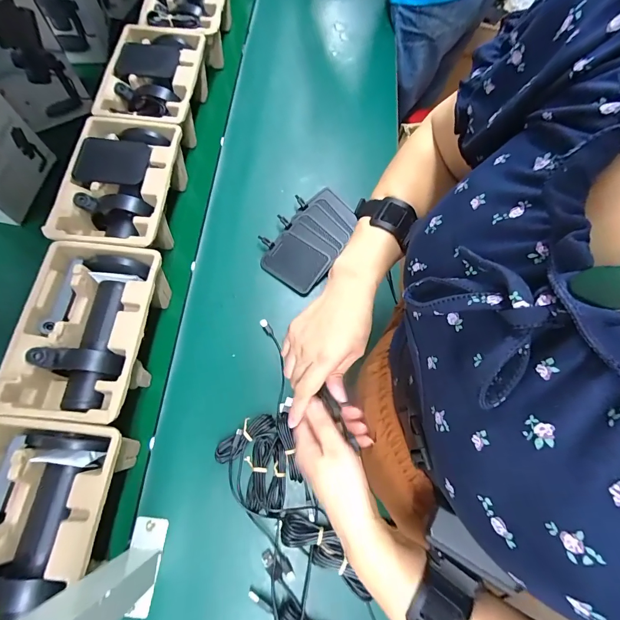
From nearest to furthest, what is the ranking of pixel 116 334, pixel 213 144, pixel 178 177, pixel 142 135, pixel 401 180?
pixel 401 180, pixel 116 334, pixel 142 135, pixel 178 177, pixel 213 144

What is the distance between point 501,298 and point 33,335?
1.681ft

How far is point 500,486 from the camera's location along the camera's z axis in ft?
0.529

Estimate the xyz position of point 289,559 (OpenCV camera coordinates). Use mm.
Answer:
(-26, 313, 440)

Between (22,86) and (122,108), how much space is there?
205 mm

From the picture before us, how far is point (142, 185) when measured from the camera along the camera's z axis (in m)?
0.518

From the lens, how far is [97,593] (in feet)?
1.002

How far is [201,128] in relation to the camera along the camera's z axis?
715mm

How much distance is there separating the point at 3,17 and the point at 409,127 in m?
0.690

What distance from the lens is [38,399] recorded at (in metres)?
0.439

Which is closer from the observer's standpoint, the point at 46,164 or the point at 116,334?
the point at 116,334

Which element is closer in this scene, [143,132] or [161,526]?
[161,526]

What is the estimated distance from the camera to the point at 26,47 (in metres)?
0.590

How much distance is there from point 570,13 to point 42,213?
786 mm

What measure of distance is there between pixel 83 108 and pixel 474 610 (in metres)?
0.954

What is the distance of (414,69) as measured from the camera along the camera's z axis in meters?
0.889

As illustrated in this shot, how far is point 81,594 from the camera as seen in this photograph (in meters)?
0.302

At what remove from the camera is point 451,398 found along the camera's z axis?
0.645 feet

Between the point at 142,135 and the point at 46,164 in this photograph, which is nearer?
the point at 142,135

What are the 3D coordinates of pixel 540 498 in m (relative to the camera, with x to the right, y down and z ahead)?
(0.096, 0.079, 0.146)

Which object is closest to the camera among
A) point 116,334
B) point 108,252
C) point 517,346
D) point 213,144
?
point 517,346

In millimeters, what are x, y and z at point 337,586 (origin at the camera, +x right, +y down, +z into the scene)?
(38, 388, 491)

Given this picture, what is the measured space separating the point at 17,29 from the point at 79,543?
762mm
